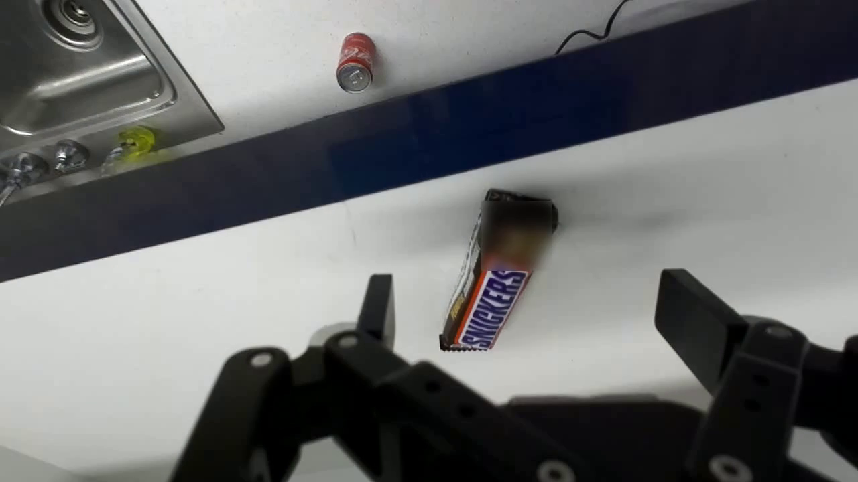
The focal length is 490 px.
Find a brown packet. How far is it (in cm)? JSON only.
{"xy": [498, 281], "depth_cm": 22.2}
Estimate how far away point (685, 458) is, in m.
0.08
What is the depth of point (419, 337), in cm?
28.9
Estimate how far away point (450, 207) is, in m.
0.22
